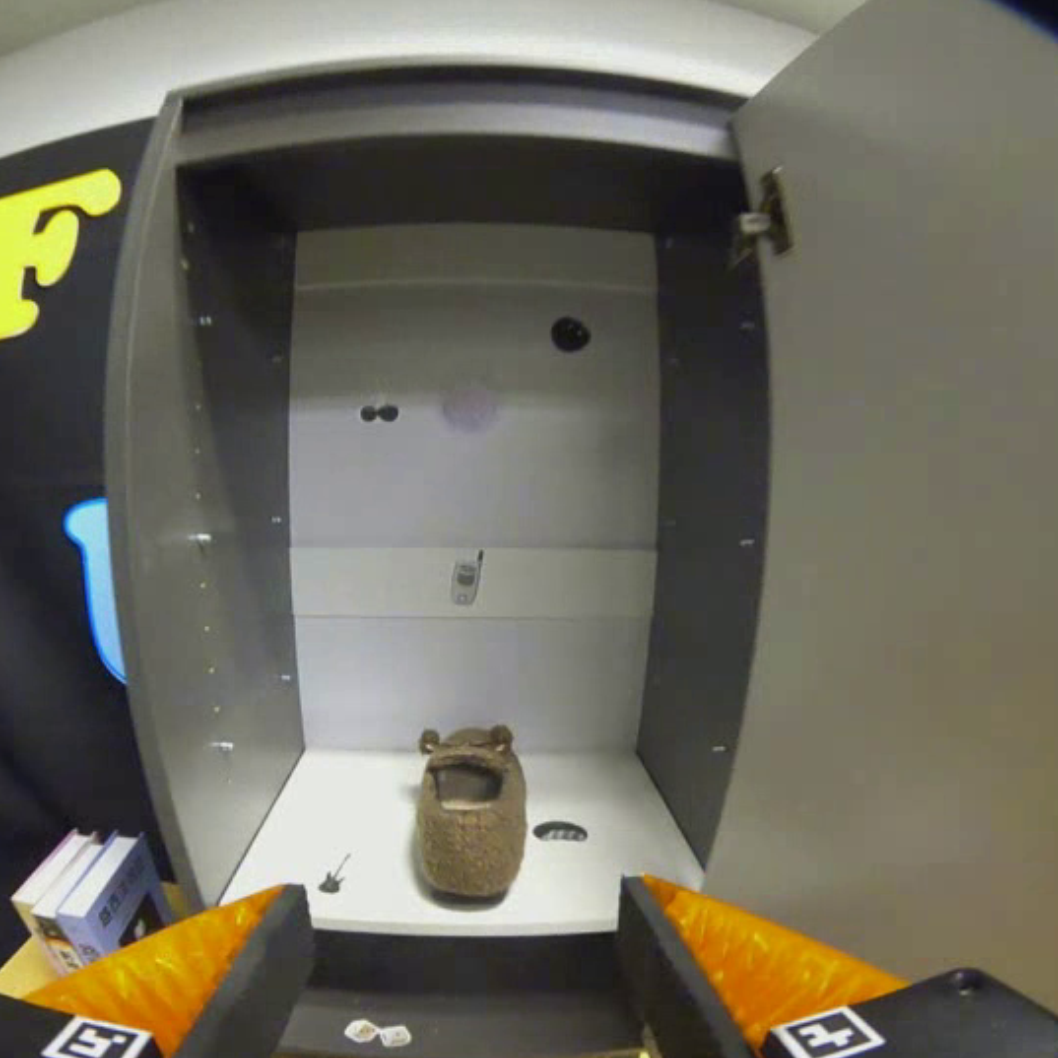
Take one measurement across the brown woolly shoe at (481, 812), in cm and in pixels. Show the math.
Physical size ≈ 6.6 cm
Edges: (420, 812), (525, 812)
Size in pixels = 525 − 420 = 105 px
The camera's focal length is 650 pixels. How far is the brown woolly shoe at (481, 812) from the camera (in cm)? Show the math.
Distance from the camera = focal length × physical size ÷ size in pixels = 650 × 6.6 ÷ 105 = 40.9 cm
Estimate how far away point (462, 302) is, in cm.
52.6
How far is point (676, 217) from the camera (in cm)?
42.9
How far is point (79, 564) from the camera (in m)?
0.728
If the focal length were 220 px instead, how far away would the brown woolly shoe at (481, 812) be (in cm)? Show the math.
Distance from the camera = focal length × physical size ÷ size in pixels = 220 × 6.6 ÷ 105 = 13.8 cm
